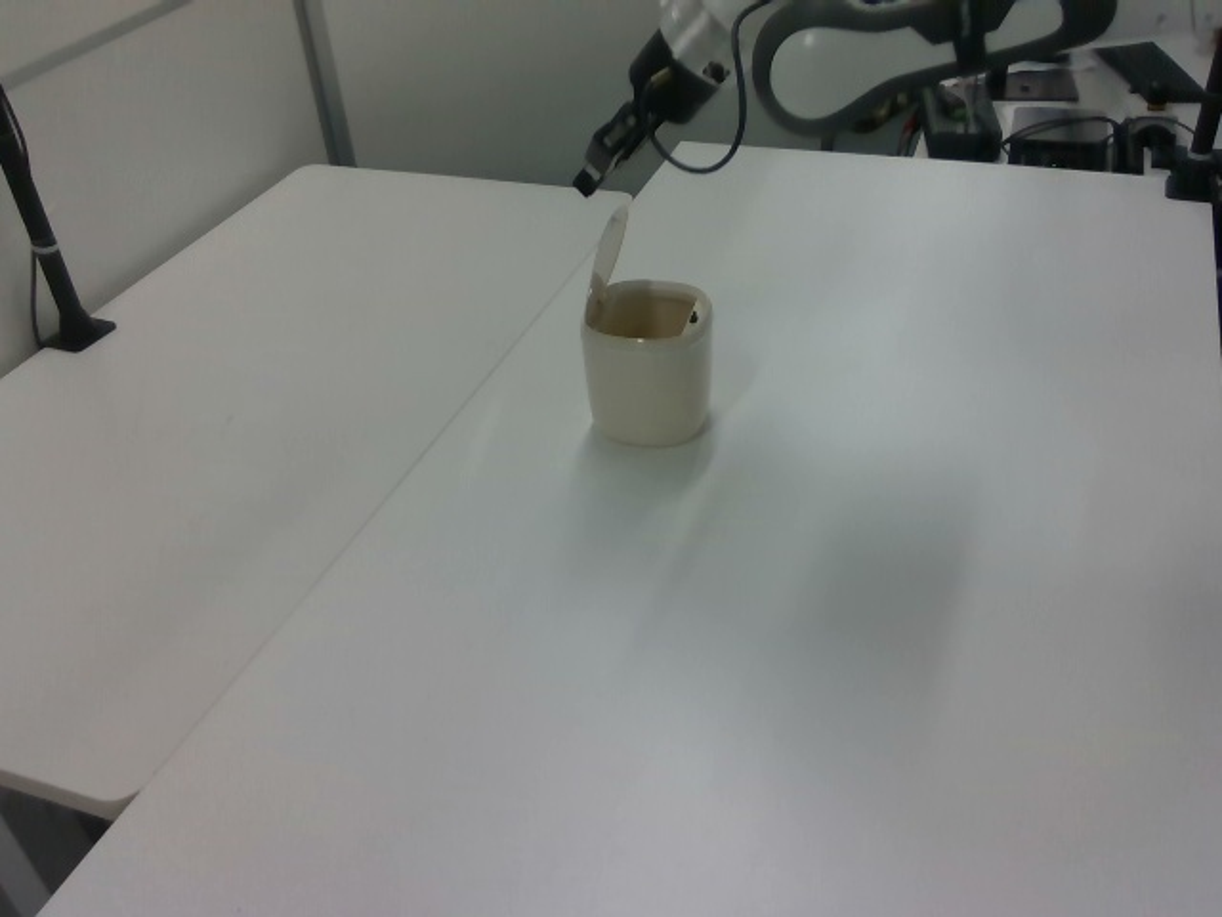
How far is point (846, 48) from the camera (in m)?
0.857
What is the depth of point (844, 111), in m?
0.885
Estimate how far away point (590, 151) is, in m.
1.076
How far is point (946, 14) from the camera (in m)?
0.833
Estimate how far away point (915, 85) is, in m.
0.864
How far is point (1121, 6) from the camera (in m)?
0.819
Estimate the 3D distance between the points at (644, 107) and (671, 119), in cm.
2.6
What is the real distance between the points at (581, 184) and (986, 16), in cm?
42.5
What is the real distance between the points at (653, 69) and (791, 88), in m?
0.178
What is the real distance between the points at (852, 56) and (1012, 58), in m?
0.113
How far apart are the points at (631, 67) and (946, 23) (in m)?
0.304
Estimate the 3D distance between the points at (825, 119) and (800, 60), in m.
0.050
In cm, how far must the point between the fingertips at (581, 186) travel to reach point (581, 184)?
1.6
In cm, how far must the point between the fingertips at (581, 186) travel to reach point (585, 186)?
1.8
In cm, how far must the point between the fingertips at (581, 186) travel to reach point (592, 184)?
1.8
